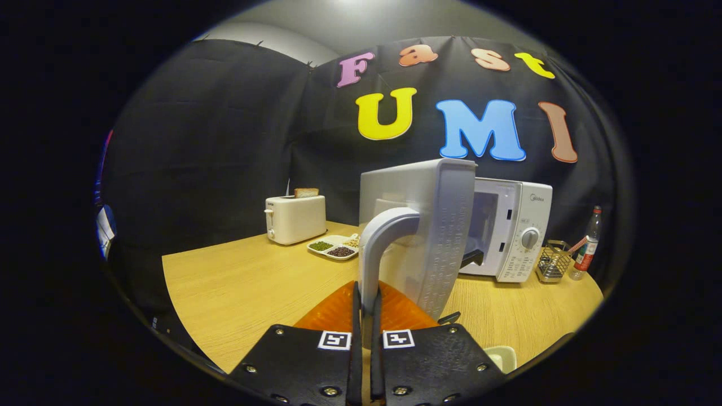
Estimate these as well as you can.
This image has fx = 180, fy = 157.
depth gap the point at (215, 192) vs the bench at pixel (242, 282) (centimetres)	33.7
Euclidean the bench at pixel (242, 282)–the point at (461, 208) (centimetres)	41.5
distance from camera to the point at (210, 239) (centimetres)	62.7
